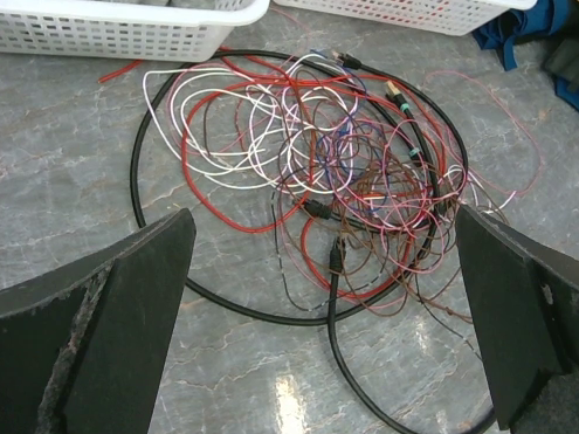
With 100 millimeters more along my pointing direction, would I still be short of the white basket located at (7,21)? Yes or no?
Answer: yes
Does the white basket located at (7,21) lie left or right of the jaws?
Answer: left
